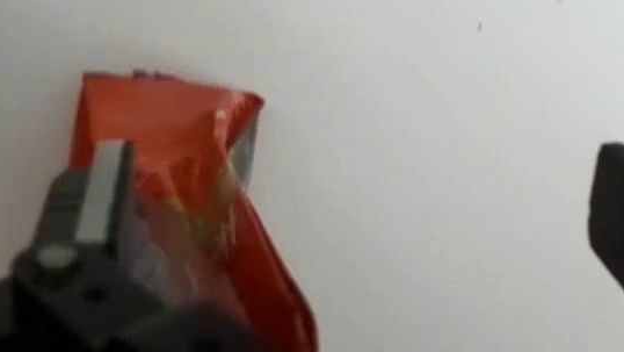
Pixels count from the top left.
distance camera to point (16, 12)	29.5 cm
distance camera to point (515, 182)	36.5 cm
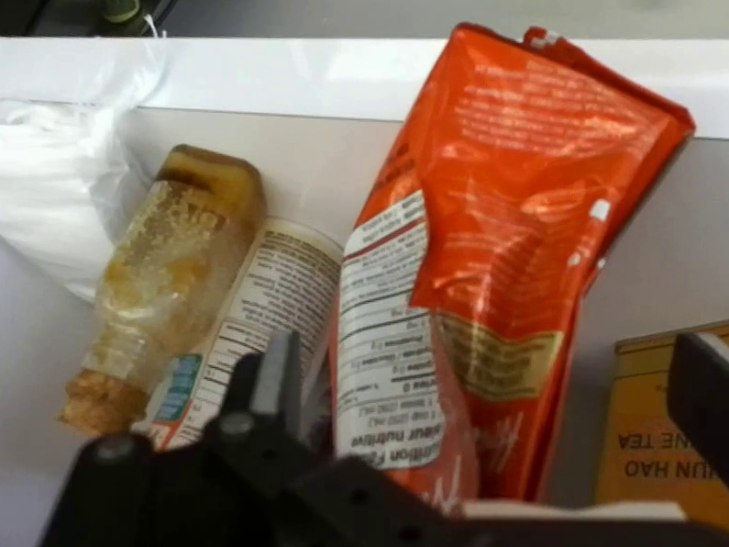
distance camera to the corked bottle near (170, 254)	25.6 cm
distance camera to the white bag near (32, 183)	27.6 cm
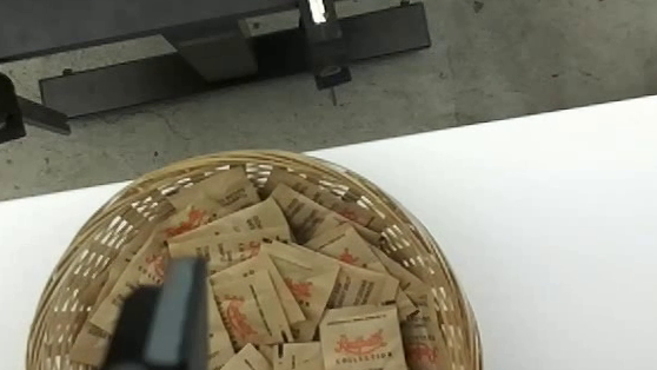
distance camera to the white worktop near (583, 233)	49.5 cm
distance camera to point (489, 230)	49.5 cm
